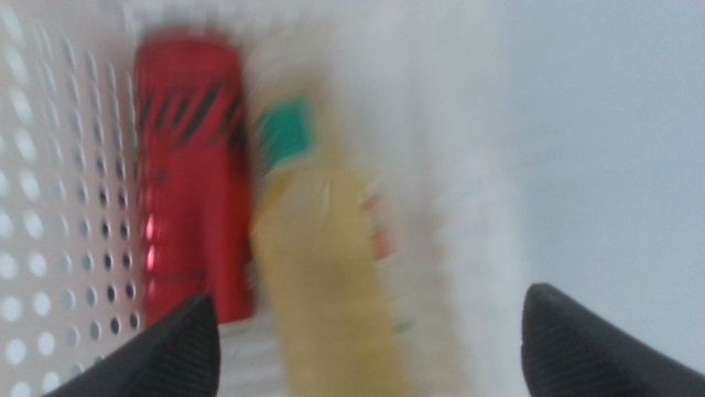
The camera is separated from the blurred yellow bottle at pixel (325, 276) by 225 mm.
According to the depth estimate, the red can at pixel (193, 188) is 253 mm from the camera.
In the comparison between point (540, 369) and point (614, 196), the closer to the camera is point (540, 369).
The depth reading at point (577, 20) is 316 mm.
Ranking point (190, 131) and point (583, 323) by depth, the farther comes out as point (190, 131).
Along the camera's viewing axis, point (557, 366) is 100 mm out.
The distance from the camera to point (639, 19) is 313 mm.
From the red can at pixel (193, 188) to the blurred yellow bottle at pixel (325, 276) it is 84 mm.
